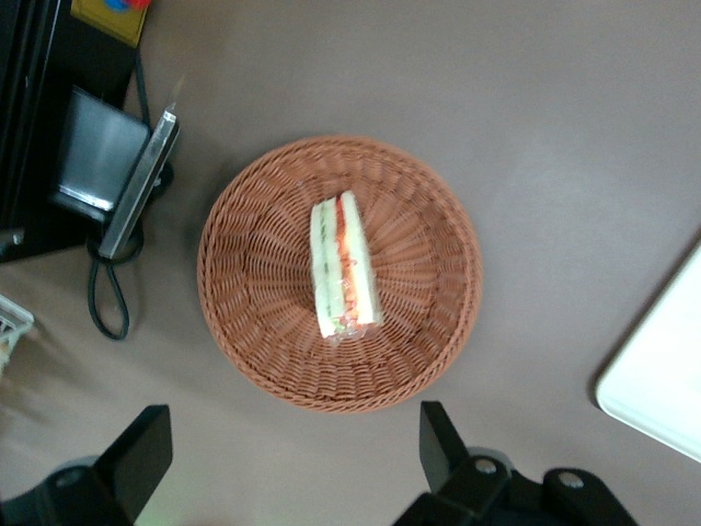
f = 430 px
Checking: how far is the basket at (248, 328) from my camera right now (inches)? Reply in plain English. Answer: The camera is separated from the basket at (248, 328) by 19.2 inches.
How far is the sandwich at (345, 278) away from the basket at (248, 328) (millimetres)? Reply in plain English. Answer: Measured point to point, the sandwich at (345, 278) and the basket at (248, 328) are 164 millimetres apart.
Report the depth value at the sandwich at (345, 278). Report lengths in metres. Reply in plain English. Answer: The sandwich at (345, 278) sits 0.385 metres from the camera.
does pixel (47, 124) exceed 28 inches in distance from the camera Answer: nope
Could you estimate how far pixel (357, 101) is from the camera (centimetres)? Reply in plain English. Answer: The distance between the lens and pixel (357, 101) is 45.0 centimetres.
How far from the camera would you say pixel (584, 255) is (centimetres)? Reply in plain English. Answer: From the viewpoint of this photo, pixel (584, 255) is 47.0 centimetres away.
